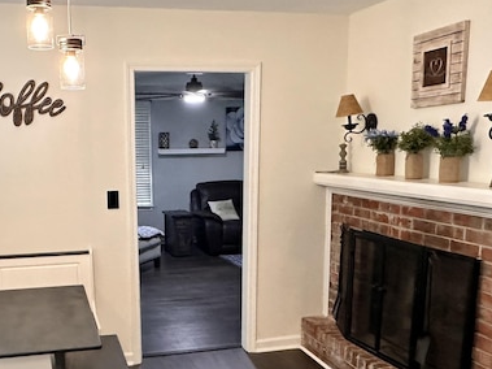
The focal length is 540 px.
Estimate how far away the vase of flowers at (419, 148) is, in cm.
307.9
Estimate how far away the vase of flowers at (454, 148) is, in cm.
279.5
